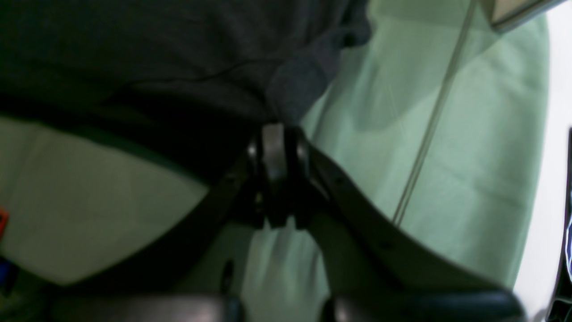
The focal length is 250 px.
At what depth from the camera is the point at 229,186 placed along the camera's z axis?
0.270ft

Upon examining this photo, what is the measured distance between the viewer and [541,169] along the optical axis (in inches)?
12.91

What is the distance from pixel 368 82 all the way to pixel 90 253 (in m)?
0.328

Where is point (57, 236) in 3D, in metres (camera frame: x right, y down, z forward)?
(-0.198, 0.065, 0.210)

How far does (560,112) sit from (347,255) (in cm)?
48.0

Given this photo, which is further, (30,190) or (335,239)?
(30,190)

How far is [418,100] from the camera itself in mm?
301

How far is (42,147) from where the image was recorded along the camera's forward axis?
21.3 cm

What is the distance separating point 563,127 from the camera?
0.345 m

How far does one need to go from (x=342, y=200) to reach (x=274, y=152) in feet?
0.127

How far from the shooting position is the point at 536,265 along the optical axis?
1.030 feet

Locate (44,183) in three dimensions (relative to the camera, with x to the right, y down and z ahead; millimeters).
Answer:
(-211, 19, 210)

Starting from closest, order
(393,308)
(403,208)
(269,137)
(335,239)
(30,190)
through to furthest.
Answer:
(393,308), (335,239), (269,137), (30,190), (403,208)

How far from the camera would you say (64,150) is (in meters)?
0.216

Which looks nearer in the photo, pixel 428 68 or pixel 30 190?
pixel 30 190

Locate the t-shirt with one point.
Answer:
(295, 85)

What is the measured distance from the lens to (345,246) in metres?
0.067

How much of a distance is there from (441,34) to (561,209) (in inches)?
11.54

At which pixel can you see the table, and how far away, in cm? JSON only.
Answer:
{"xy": [447, 157], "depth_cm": 30.2}
